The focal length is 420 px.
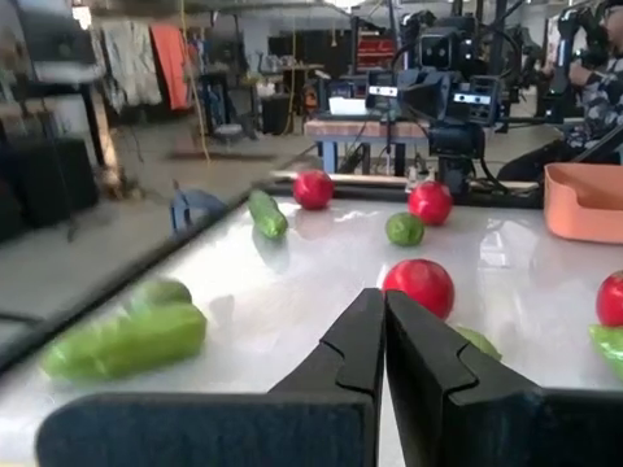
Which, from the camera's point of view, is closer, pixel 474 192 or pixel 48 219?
pixel 474 192

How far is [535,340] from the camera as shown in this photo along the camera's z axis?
356 millimetres

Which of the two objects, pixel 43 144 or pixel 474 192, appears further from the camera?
pixel 43 144

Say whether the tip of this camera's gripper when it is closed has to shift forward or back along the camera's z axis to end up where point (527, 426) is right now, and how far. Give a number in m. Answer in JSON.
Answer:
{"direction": "back", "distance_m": 0.071}

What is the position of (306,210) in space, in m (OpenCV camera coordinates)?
(-0.006, -0.038, 0.716)

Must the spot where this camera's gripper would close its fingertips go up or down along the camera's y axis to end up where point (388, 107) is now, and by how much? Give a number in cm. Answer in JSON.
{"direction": "up", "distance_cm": 20.0}

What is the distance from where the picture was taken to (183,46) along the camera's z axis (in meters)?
4.874

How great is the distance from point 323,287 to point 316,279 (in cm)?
2.1

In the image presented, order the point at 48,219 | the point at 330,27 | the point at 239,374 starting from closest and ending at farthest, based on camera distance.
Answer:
1. the point at 239,374
2. the point at 48,219
3. the point at 330,27

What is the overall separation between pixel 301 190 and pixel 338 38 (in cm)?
463.8

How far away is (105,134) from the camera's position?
3937mm

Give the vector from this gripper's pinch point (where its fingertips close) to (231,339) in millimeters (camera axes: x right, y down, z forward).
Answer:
(-91, 76, 280)

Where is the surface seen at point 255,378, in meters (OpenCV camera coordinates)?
(-0.044, 0.115, 0.337)

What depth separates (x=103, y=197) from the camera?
148.24 inches

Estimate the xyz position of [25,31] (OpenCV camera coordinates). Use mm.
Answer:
(-2135, -1514, 3335)

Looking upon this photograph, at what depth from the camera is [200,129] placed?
5186 mm

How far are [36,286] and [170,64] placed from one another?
11.003 feet

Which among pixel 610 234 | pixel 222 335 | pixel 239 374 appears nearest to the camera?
pixel 239 374

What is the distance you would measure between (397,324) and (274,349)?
11.91 inches

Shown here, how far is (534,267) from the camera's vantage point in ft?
1.585

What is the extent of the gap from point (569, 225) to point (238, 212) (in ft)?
1.647

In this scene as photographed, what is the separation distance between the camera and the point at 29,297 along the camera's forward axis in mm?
2241

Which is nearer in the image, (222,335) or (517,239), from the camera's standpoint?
(222,335)

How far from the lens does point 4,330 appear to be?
6.489 feet

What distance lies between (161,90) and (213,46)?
0.775 metres

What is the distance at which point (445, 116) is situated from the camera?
1.797 feet

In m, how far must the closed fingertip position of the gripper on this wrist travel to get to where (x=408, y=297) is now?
0.012
